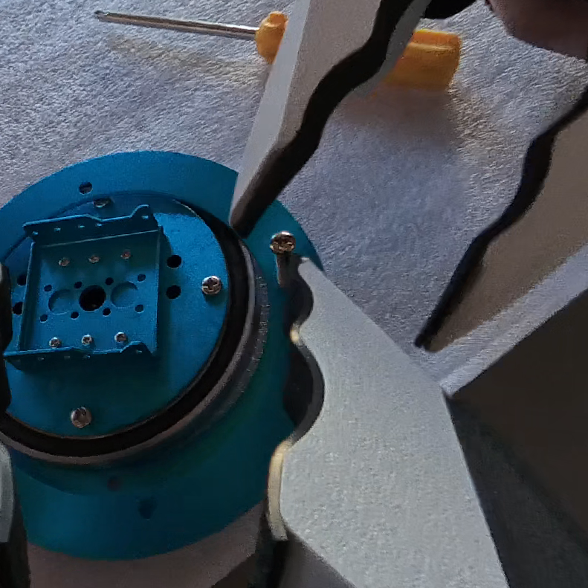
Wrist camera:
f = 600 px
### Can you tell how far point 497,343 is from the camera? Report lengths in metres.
Its depth is about 0.186m.

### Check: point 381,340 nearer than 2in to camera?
no

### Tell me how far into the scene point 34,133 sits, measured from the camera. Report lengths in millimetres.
Depth: 224mm.

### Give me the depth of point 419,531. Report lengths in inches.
Roughly 3.0in from the viewpoint.

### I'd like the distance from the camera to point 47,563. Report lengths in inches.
That's 6.0in.

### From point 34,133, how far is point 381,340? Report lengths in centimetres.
17.8cm

